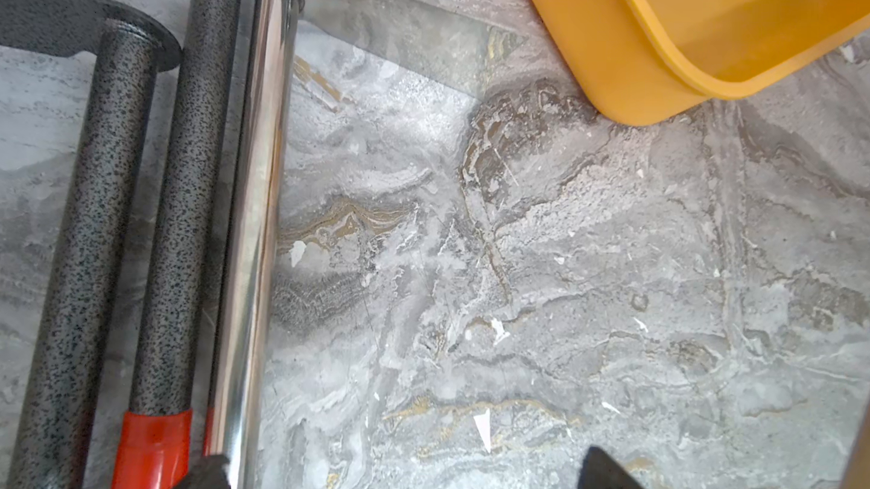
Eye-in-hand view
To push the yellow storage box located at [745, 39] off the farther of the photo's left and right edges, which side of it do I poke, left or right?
right
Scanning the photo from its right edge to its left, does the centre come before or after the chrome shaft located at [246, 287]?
before
